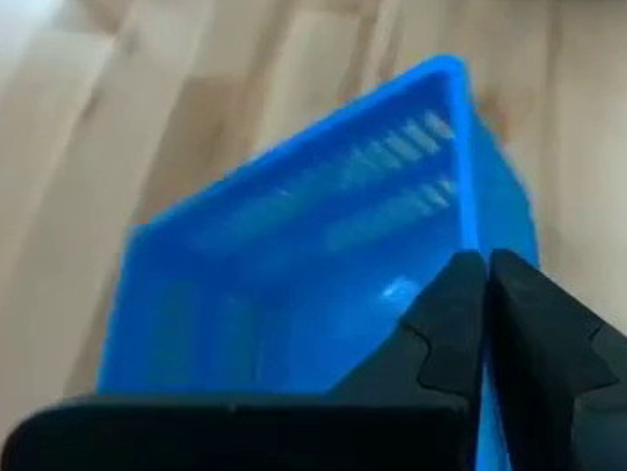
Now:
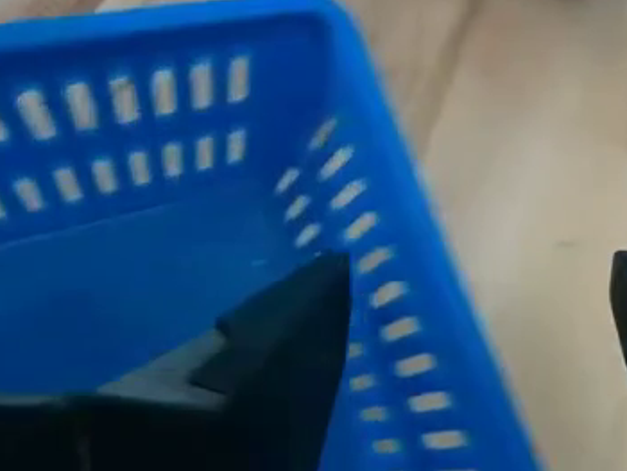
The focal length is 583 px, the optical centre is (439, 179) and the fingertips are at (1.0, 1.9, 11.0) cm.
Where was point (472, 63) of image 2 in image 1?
[565, 73]
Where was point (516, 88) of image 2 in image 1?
[602, 76]
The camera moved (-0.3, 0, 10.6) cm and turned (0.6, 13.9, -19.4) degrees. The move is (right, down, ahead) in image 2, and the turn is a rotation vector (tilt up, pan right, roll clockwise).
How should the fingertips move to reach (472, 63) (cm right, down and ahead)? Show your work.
Match in image 1: (565, 73)
Lens distortion: small
Without the rotation = (565, 73) rotated by (-0.6, -13.9, 19.4) degrees = (450, 105)
Disparity in y = 105 − 63 = 42 px
Pixels from centre = 105 − 179 = -74 px
Depth = (focal length × move down − pixels from centre × move ahead) / disparity = (583 × 0 − (-74) × 10.6) / 42 = (0 − (-784.4)) / 42 = 784.4 / 42 = 18.7 cm
Right of the camera = (x − centre x) × depth / focal length = (472 − 439) × 18.7 / 583 = 1.1 cm
Down from the camera = (y − centre y) × depth / focal length = (63 − 179) × 18.7 / 583 = -3.7 cm
From the fingertips = (right, down, depth) − fingertips = (1.1, -3.7, 18.7) − (1.0, 1.9, 11.0) = (0.1, -5.6, 7.7) cm
Between the fingers? no
